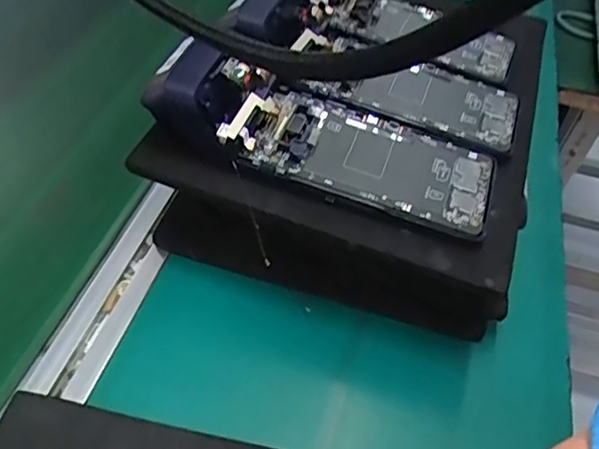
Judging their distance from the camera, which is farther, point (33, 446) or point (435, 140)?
point (435, 140)

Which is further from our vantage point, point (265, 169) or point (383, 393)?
point (383, 393)

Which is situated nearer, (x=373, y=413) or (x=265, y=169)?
(x=265, y=169)

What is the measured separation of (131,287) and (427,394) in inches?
9.01

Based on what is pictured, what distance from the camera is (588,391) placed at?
45.29 inches

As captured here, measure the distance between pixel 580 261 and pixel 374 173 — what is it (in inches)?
48.28

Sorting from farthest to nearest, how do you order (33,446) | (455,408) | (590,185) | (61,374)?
(590,185) → (455,408) → (61,374) → (33,446)

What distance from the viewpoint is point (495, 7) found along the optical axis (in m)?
0.47

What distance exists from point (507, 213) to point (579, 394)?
36.69 inches

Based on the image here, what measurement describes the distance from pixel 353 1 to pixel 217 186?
0.848 ft

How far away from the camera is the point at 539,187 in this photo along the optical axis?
479 millimetres

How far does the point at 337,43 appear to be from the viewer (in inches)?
19.02

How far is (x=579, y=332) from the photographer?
1037mm

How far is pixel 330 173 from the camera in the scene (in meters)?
0.38

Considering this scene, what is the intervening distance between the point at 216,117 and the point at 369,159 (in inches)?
4.06

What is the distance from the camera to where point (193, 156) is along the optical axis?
367 mm

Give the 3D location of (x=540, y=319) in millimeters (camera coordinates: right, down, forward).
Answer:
(171, 68, 417)

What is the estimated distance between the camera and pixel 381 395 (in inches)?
16.99

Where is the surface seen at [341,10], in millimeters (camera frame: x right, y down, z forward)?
(37, -189, 518)

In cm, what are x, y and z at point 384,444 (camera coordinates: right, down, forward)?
(6.3, 16.3, 43.5)

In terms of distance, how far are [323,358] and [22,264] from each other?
0.23 m

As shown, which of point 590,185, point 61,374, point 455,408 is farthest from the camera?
point 590,185

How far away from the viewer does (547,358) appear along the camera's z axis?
0.42 metres
